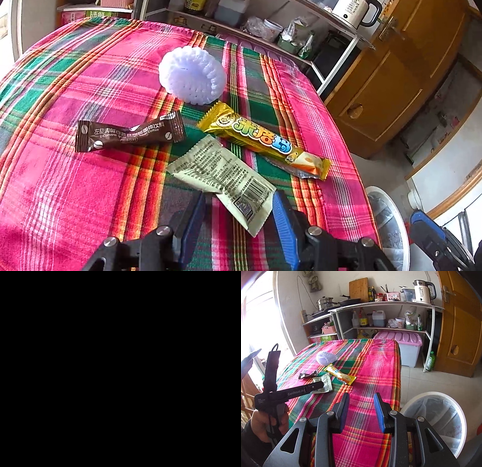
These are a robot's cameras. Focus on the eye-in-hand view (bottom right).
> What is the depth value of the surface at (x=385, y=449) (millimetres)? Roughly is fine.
approximately 108 millimetres
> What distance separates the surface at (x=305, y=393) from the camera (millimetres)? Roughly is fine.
approximately 147 millimetres
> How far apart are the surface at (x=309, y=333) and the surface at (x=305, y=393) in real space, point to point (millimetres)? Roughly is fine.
approximately 1540 millimetres
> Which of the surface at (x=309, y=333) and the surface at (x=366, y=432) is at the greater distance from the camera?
the surface at (x=309, y=333)
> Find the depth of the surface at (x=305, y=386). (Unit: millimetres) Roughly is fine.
approximately 152 millimetres
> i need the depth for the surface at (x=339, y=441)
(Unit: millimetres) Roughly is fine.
approximately 129 millimetres
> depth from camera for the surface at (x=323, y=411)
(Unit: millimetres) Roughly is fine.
approximately 182 millimetres
